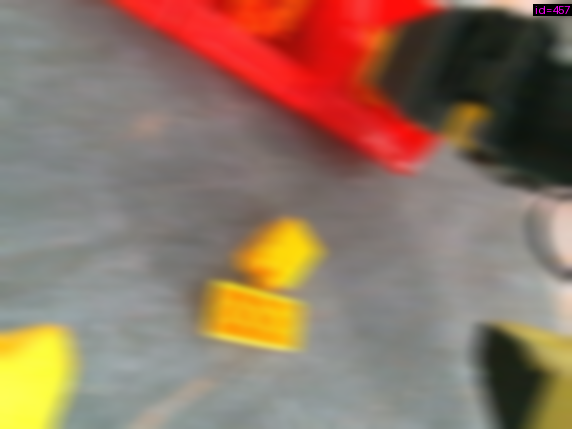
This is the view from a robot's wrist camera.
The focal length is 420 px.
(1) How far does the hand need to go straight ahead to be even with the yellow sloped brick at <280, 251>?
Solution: 16.0 centimetres
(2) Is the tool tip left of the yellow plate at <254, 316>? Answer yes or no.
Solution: no
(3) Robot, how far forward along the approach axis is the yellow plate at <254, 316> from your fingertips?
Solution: 13.2 centimetres
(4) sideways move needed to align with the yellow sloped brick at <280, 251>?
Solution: right by 0.6 centimetres
